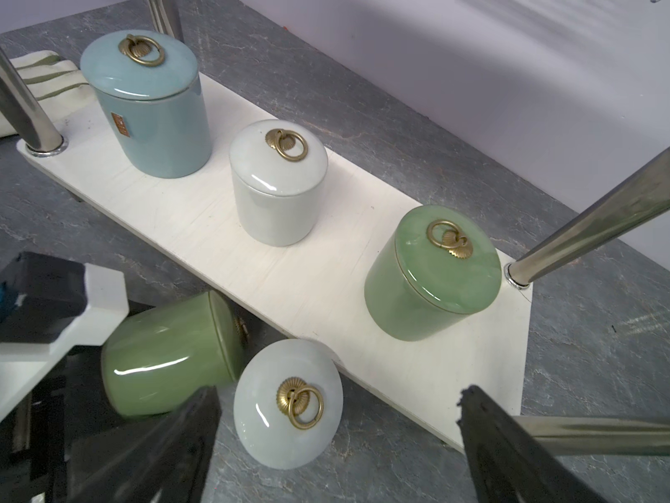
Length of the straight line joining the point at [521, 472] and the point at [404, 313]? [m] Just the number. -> 0.147
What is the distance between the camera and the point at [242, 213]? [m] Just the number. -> 0.241
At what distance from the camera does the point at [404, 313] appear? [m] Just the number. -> 0.211
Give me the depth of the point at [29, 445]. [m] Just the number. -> 0.157
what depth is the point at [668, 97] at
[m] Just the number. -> 0.371
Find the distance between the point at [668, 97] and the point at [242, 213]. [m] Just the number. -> 0.569
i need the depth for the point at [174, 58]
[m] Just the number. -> 0.219
